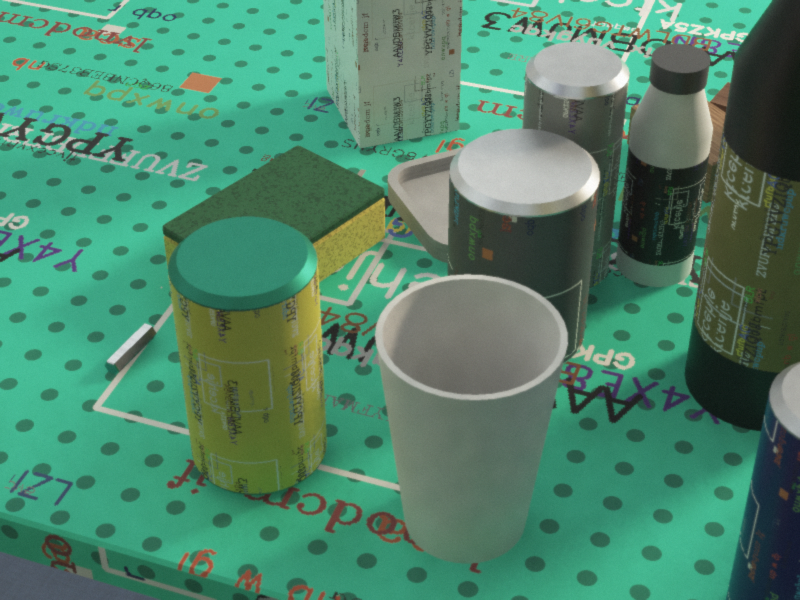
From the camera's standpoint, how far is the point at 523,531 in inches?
26.87

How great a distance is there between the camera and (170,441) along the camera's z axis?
729 millimetres

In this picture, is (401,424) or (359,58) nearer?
(401,424)

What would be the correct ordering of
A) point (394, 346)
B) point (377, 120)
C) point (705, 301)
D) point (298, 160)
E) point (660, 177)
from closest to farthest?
point (394, 346), point (705, 301), point (660, 177), point (298, 160), point (377, 120)

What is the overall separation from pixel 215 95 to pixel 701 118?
0.36m

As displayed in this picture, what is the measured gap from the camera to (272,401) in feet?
2.17

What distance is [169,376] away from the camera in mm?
767

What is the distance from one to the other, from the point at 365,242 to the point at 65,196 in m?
0.19

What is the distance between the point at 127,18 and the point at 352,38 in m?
0.25

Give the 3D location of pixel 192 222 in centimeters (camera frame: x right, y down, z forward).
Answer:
(-11.5, -4.3, 81.1)

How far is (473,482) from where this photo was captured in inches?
24.60

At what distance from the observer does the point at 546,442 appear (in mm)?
728

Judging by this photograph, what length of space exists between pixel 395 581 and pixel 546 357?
123 millimetres

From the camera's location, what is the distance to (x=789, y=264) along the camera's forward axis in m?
0.67

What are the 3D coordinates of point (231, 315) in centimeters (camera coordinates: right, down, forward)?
(-7.2, 0.7, 62.6)

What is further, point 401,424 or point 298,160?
point 298,160

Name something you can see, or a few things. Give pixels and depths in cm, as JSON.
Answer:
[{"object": "cup", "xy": [465, 437], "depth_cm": 60.4}]

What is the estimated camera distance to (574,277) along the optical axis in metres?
0.73
